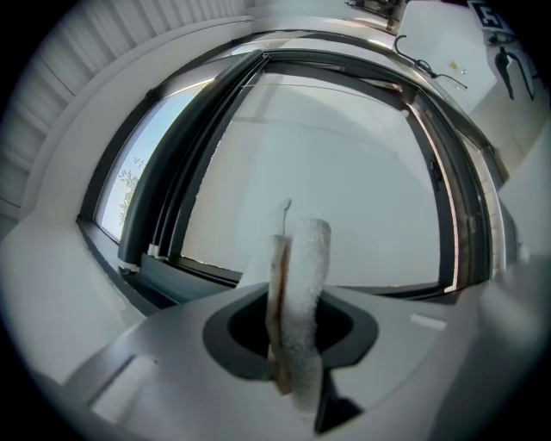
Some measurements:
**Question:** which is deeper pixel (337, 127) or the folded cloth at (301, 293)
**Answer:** Pixel (337, 127) is further away.

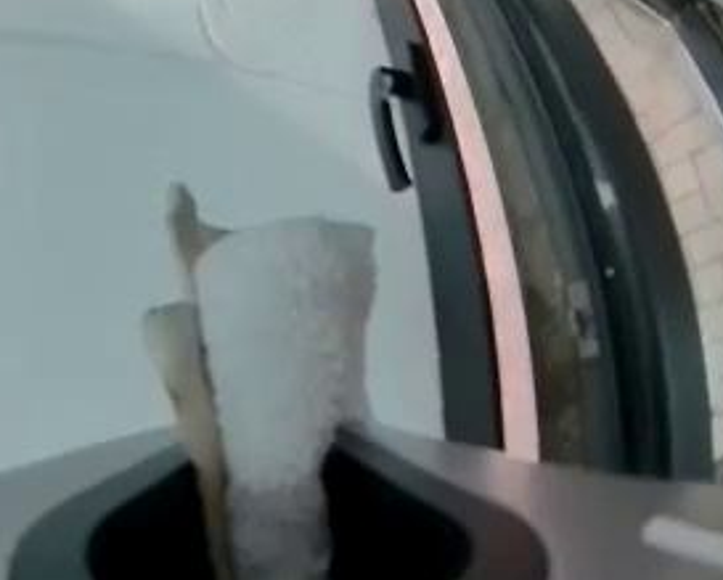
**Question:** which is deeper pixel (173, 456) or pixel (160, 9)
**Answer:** Pixel (160, 9) is further away.

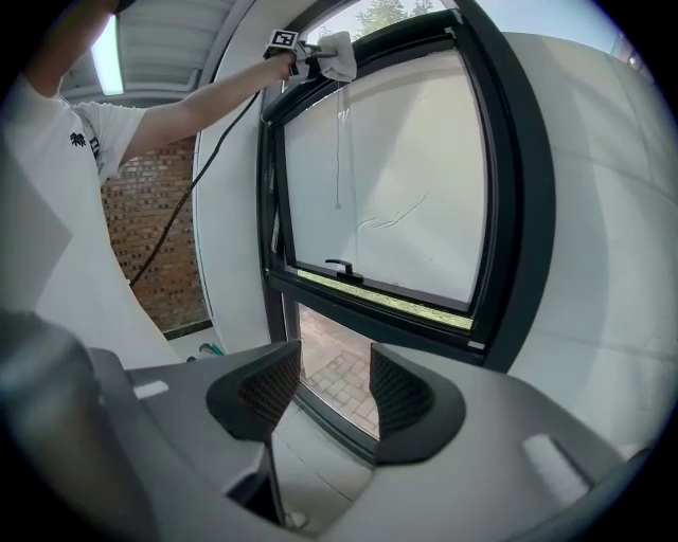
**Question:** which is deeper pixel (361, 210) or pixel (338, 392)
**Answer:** Pixel (338, 392) is further away.

